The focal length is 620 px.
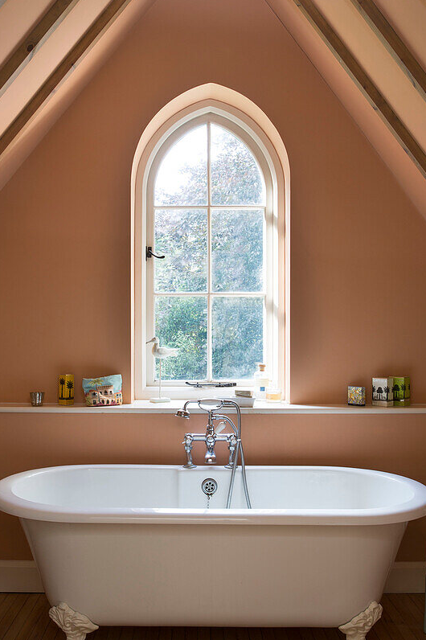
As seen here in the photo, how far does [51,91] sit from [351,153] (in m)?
1.52

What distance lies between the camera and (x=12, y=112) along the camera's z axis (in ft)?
8.57

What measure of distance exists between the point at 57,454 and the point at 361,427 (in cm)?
150

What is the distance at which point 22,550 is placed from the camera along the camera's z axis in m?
3.01

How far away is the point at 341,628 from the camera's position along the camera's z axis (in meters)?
2.30

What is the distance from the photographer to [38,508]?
2209 mm

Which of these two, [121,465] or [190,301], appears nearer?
[121,465]

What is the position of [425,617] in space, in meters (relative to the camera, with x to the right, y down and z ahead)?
(0.89, 1.24, 2.58)

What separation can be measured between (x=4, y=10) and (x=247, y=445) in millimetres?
2092

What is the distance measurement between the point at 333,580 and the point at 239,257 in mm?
1813

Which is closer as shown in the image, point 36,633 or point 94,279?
point 36,633

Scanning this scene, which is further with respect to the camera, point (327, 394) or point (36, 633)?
point (327, 394)

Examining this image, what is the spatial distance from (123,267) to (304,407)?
3.83ft

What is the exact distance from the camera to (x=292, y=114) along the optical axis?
3.27m

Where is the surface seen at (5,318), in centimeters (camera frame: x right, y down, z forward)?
(-107, -1, 317)

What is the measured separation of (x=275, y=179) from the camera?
11.4ft

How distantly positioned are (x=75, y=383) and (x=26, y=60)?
1.57 m

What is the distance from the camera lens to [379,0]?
2.28 meters

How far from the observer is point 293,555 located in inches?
88.1

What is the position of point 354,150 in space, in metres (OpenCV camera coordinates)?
(0.73, -0.87, 3.25)

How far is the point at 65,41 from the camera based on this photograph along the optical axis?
256 cm
